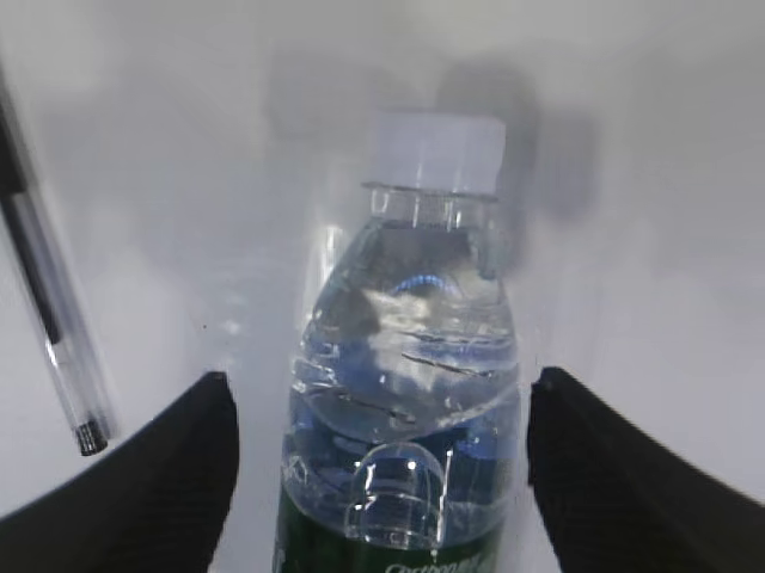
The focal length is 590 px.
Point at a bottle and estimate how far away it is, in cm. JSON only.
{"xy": [402, 436], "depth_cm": 12.7}
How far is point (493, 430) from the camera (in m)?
0.14
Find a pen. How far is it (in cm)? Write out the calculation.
Position in the image: (69, 355)
Edges: (24, 277), (62, 265)
Size in the image = sqrt((62 - 24)^2 + (277 - 265)^2) = 40 px
Physical size: about 1.2 cm
Distance = focal length * physical size / size in the image = 590 * 1.2 / 40 = 17.7 cm
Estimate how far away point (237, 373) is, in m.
0.18
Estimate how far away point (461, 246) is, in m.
0.13
